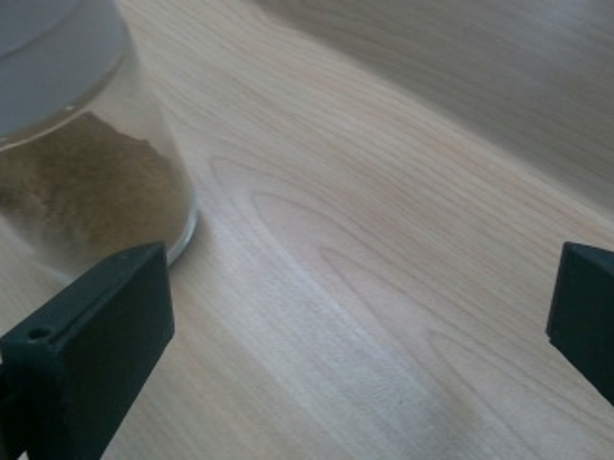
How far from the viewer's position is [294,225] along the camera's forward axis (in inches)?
7.77

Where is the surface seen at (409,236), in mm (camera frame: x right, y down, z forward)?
(48, 3, 192)

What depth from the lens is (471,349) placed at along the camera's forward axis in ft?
0.540

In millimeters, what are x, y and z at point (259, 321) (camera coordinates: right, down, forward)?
(-19, 38, 175)

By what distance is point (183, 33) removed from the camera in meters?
0.281

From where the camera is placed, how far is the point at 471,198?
7.96 inches

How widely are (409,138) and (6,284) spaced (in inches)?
8.13

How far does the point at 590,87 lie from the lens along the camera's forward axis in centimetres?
24.2

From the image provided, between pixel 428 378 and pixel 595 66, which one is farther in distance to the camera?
pixel 595 66

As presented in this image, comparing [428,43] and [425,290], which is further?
[428,43]

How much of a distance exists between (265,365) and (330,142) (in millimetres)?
119

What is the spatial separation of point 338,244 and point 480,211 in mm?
71

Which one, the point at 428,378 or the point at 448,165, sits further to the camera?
the point at 448,165

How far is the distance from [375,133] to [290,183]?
5.6cm

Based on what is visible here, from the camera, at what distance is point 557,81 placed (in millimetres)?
245

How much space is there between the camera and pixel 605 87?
0.792 feet

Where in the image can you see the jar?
[60,181]

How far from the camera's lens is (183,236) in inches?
7.09
